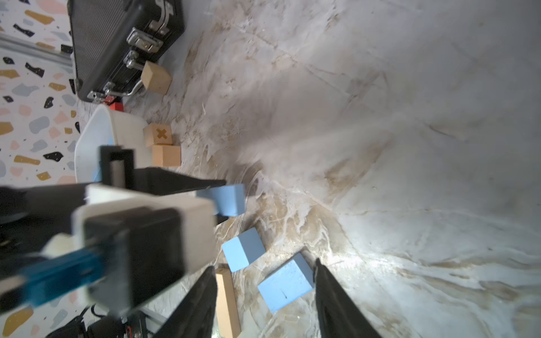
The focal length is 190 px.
Operator: Is the flat bar at (285, 285) located at the right of the gripper, in this picture? (Y/N)
Robot: Y
Operator: What is the forward (approach-axis) distance from the jaw tips to the flat bar at (285, 285), in millimeters? A rough figure will do.
Robot: 54
Operator: Which vertical way does the arm shift, in its camera's picture, to aim straight at the flat bar at (285, 285)?
Robot: down
